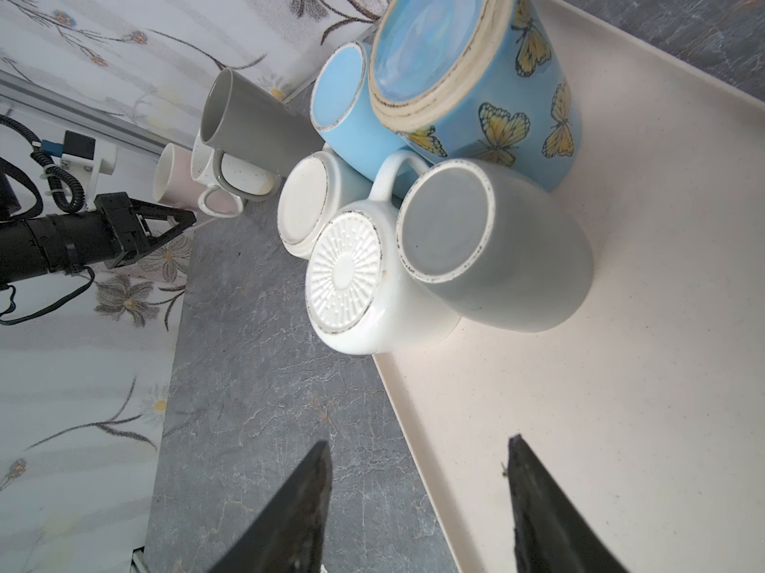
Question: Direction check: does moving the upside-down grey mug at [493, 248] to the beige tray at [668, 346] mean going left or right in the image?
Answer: right

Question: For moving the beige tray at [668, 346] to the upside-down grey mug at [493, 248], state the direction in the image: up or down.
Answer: up

